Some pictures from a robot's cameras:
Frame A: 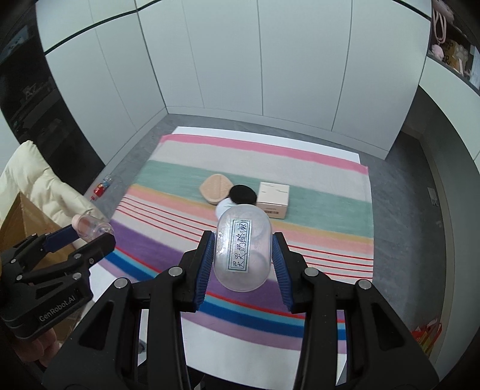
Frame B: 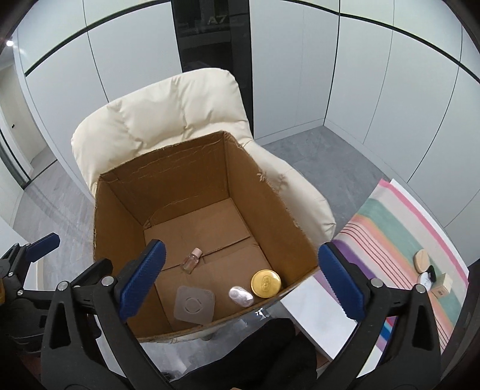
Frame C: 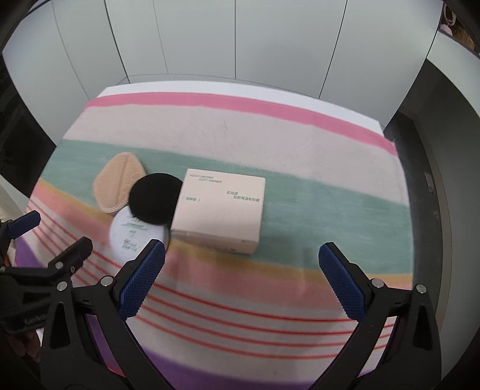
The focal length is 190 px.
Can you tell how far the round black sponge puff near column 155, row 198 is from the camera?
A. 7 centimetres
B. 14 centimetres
B
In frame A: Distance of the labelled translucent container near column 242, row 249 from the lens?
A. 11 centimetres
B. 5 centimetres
A
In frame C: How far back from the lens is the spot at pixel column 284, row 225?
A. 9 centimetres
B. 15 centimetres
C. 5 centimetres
B
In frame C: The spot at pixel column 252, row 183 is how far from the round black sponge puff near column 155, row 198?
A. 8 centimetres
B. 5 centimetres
A
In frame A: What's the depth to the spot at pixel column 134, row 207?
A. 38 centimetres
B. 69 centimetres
A
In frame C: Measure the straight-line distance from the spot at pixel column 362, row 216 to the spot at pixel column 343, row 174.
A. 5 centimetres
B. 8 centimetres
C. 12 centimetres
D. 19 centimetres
A
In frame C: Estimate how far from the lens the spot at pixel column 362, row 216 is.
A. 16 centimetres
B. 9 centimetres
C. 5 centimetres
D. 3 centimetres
A
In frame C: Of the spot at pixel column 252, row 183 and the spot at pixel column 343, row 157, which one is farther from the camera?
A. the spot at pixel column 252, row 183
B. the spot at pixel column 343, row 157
B
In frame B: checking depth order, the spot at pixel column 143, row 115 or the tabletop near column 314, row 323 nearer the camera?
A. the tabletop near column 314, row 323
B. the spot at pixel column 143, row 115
A
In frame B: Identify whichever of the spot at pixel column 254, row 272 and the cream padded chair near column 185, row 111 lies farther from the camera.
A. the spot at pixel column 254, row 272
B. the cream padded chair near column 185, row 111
B
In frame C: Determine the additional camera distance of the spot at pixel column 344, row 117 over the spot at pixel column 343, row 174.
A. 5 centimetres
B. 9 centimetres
A
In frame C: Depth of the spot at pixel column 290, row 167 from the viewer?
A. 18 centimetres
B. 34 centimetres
A
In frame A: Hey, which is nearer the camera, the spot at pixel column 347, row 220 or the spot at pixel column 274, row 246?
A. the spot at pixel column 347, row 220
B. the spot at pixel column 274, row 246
B
